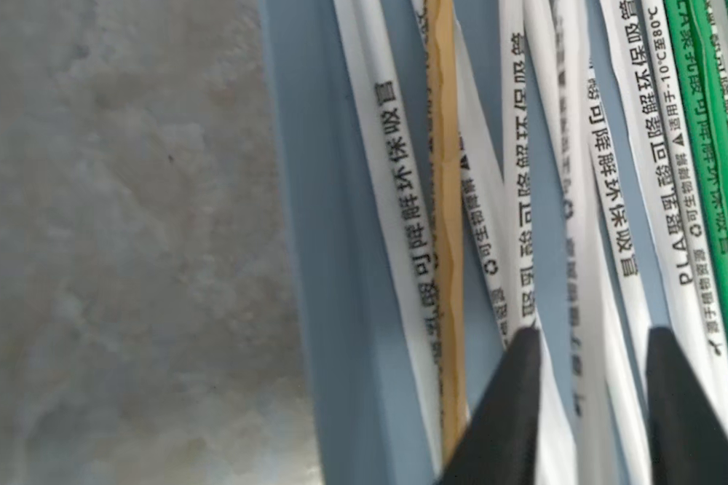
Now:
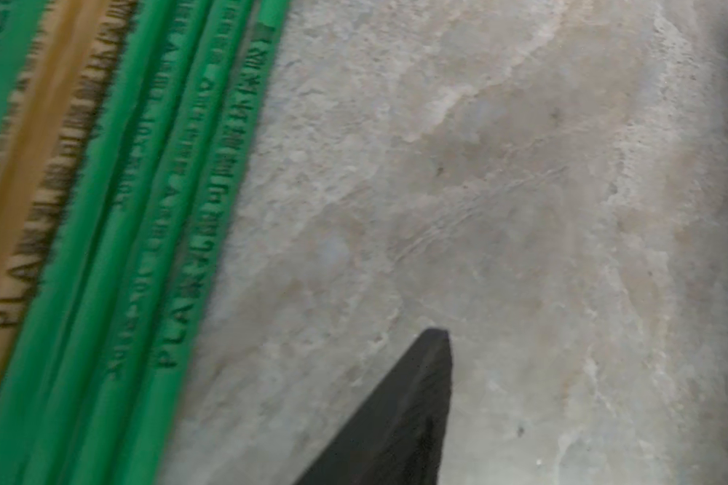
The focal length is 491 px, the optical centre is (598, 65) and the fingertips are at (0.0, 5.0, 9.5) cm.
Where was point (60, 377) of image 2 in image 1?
out of view
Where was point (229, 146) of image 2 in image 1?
out of view
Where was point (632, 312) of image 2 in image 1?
[143, 216]
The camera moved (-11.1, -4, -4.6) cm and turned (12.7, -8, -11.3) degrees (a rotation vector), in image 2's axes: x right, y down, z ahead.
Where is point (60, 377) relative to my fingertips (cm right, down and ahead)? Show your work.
Same point in image 1: out of view, so can't triangulate
Depth by eye ≈ 11.8 cm
Right of the camera ≈ -13.0 cm
Down from the camera ≈ 7.0 cm
Offset = (right, down, depth) - fingertips = (-13.0, 7.0, 11.8) - (0.0, 5.0, 9.5) = (-13.0, 2.0, 2.3) cm
Between the fingers? no
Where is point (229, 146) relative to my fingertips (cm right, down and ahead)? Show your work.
Same point in image 1: out of view, so can't triangulate
Depth by eye ≈ 14.2 cm
Right of the camera = (x - centre x) * depth / focal length = (229 - 598) * 14.2 / 491 = -10.7 cm
Down from the camera = (y - centre y) * depth / focal length = (146 - 65) * 14.2 / 491 = 2.3 cm
Offset = (right, down, depth) - fingertips = (-10.7, 2.3, 14.2) - (0.0, 5.0, 9.5) = (-10.7, -2.7, 4.7) cm
Between the fingers? no
